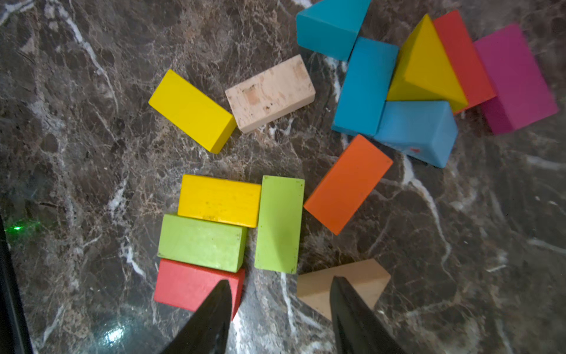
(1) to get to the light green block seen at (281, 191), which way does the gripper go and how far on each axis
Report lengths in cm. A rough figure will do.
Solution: 0 cm to the left, 2 cm up and 6 cm forward.
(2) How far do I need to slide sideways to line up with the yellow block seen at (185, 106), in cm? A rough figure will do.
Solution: 7 cm to the left.
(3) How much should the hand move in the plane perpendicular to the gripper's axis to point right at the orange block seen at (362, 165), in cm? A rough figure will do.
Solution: 5 cm to the right and 3 cm up.
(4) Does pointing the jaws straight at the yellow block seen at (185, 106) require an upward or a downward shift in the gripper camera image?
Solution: Up.
